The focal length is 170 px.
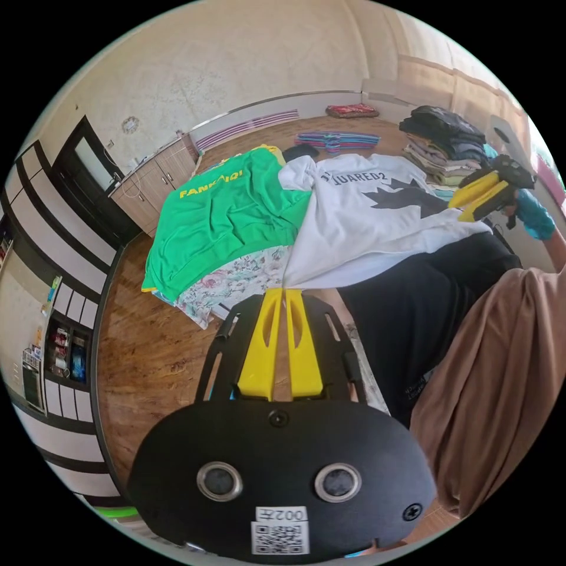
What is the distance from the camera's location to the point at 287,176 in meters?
0.522

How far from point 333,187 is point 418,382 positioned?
0.650 m

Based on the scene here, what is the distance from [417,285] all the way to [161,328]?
1.866 meters

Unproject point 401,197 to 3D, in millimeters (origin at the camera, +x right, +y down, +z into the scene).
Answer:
(404, -314, 449)

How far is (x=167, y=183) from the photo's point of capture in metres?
1.673

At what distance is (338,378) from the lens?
63mm

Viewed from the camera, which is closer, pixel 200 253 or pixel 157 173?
pixel 200 253

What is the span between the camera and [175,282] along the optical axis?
0.587 m

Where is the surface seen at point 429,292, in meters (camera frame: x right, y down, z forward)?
(0.259, 0.010, 0.235)

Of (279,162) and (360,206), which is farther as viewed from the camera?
(279,162)

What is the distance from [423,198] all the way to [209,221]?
0.736m

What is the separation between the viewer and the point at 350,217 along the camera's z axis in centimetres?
44.8

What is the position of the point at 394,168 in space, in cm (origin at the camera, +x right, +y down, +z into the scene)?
(52.2, -56.8, 57.8)

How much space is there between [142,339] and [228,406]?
2.054 meters

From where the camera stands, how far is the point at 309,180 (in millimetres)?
537

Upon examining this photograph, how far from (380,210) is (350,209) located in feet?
0.328

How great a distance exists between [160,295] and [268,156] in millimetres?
846

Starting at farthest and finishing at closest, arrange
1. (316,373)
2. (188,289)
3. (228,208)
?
(188,289) → (228,208) → (316,373)

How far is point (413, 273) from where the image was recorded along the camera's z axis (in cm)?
27.0

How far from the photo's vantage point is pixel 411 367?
8.07 inches

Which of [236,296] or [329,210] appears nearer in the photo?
[329,210]

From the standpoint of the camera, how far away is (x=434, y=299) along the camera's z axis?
8.84 inches

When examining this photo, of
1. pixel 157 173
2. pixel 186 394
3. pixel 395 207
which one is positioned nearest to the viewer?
pixel 395 207
